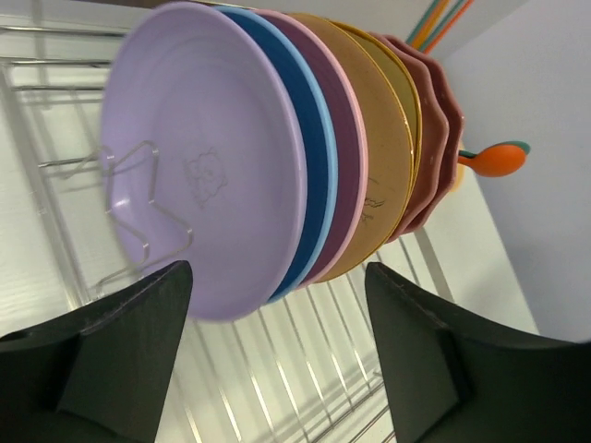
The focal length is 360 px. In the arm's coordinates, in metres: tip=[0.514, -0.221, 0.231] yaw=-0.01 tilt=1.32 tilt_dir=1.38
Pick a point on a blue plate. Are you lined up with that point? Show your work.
Blue plate: at (302, 87)
Where the gripper would land if lowered straight down: (153, 318)
Gap right in the image ≈ 0.008 m
Gap up in the image ≈ 0.094 m
Image right, in the arm's axes = (cos(yaw), sin(yaw)) = (cos(-0.01), sin(-0.01)) = (1.000, -0.010)
Image up, in the arm's axes = (-sin(yaw), cos(yaw)) = (0.010, 1.000)
Move = gap right · image right + gap up · image up = 0.008 · (1.000, -0.010) + 0.094 · (0.010, 1.000) = (0.009, 0.094) m
New position = tip + move = (0.514, -0.221) + (0.009, 0.094) = (0.523, -0.127) m
Distance to move = √(0.009² + 0.094²) = 0.094 m
Lined up (within 0.02 m)? 0.094 ≥ 0.02, so no
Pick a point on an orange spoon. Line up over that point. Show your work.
Orange spoon: at (501, 159)
Where the gripper would land if lowered straight down: (153, 318)
Gap right in the image ≈ 0.240 m
Gap up in the image ≈ 0.141 m
Image right, in the arm's axes = (cos(yaw), sin(yaw)) = (cos(-0.01), sin(-0.01)) = (1.000, -0.010)
Image up, in the arm's axes = (-sin(yaw), cos(yaw)) = (0.010, 1.000)
Move = gap right · image right + gap up · image up = 0.240 · (1.000, -0.010) + 0.141 · (0.010, 1.000) = (0.241, 0.139) m
New position = tip + move = (0.514, -0.221) + (0.241, 0.139) = (0.755, -0.082) m
Distance to move = √(0.241² + 0.139²) = 0.278 m
Lined up to begin with (within 0.02 m)? 0.278 ≥ 0.02, so no
